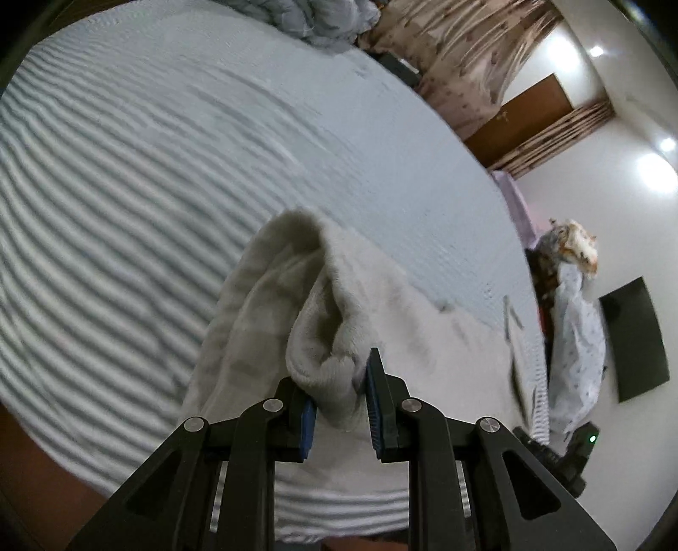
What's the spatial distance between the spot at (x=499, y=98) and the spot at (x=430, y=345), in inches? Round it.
I'd say 138 in.
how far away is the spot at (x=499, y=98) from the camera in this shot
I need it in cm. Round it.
It's roughly 212 cm from the lens.
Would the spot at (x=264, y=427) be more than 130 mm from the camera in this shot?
no
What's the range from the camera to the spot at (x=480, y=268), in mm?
It's roughly 559 mm from the lens.
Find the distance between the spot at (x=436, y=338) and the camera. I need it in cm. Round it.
Looks like 32 cm.
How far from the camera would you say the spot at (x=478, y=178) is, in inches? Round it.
Depth: 40 in.
